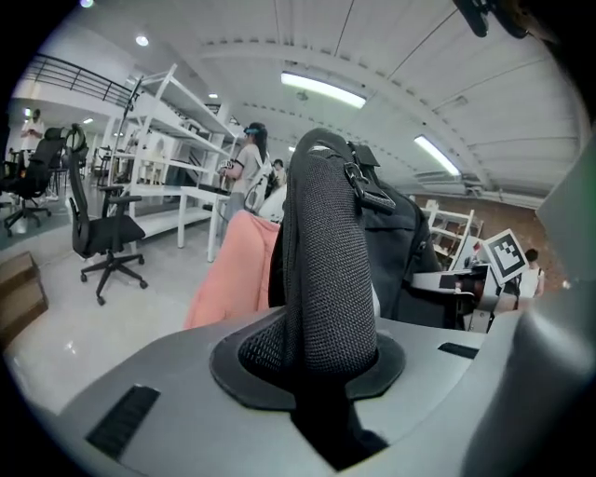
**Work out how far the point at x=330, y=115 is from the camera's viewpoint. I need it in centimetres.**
236.0

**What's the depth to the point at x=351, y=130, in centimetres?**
268.9

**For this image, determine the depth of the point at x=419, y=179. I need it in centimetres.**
325.9

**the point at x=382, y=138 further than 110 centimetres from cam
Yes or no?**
Yes

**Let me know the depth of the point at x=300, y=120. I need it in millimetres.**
2894

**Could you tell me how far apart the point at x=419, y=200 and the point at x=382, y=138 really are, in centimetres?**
257.5

